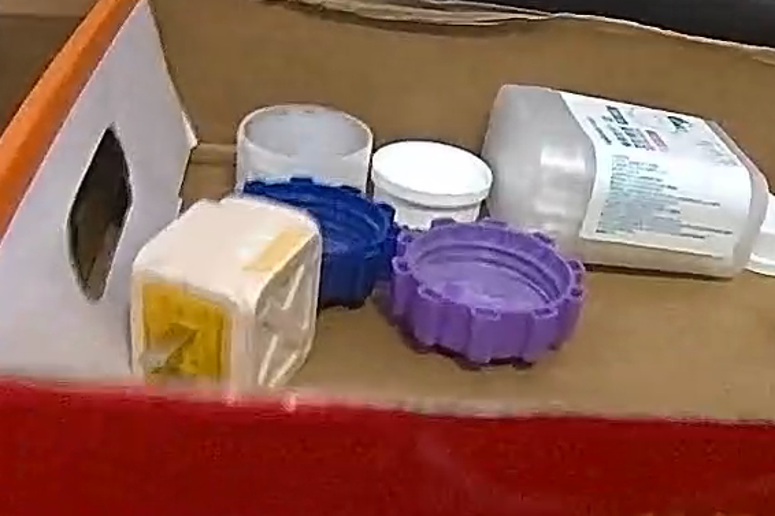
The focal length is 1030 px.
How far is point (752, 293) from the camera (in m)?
0.346
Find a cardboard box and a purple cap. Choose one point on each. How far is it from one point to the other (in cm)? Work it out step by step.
Cardboard box: pixel (749, 442), depth ~ 16.2 cm
Purple cap: pixel (484, 294), depth ~ 27.5 cm
Gap across the image ~ 5.7 cm
Depth gap = 27.5 - 16.2 = 11.3 cm
Total distance = sqrt(gap across the image**2 + depth gap**2) = sqrt(5.7**2 + 11.3**2) = 12.7 cm
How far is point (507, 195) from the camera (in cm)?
32.5
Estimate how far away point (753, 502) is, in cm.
17.1
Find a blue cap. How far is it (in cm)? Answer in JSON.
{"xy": [353, 226], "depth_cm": 29.4}
